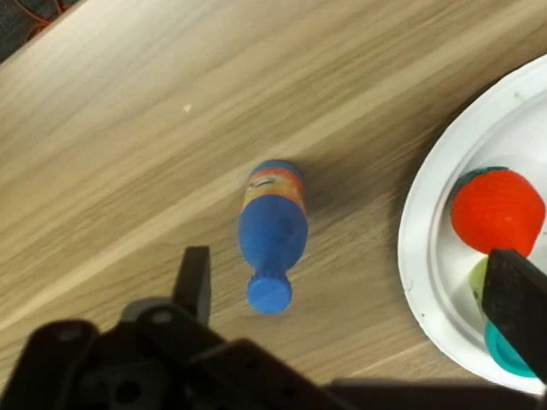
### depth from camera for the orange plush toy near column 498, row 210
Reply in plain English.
The orange plush toy near column 498, row 210 sits about 25.2 centimetres away.

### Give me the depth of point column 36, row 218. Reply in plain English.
31.3 centimetres, roughly.

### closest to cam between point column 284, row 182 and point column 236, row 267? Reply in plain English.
That would be point column 284, row 182.

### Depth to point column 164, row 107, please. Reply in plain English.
Its depth is about 28.1 centimetres.

